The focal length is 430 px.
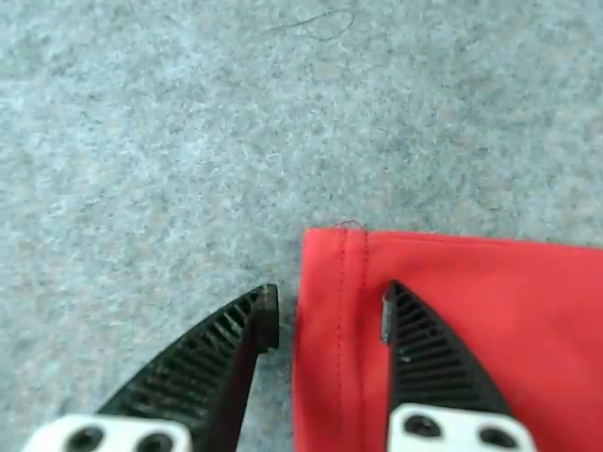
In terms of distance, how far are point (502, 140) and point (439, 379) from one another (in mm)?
78

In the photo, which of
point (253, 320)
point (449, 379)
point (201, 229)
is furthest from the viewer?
point (201, 229)

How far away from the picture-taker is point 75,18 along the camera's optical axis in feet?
0.479

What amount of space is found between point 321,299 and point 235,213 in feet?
0.121

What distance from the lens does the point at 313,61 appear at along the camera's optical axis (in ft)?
0.451

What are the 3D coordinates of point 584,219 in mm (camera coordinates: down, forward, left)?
(-1, 123, -84)

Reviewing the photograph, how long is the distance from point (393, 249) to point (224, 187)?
53 mm

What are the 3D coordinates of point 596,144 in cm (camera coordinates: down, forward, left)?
(-2.3, 12.8, -9.1)

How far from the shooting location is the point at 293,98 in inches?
5.32

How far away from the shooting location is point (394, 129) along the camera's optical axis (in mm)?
131

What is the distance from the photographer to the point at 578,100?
131 mm

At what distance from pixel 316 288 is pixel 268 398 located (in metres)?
0.033

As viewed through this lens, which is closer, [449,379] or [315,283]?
[449,379]

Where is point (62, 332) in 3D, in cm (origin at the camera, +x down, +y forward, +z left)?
(3.2, 12.4, 6.6)

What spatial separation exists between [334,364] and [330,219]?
4.1 centimetres

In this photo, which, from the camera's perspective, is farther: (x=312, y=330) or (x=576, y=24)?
(x=576, y=24)

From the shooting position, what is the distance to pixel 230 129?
134mm

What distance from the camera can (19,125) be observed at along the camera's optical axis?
138 mm

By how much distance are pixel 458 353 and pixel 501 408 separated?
1.5cm

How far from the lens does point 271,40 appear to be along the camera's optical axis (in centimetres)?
14.0

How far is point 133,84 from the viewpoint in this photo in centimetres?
13.9

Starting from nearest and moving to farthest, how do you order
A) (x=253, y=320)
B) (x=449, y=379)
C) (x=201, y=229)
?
(x=449, y=379)
(x=253, y=320)
(x=201, y=229)

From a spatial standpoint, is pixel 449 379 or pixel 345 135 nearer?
pixel 449 379
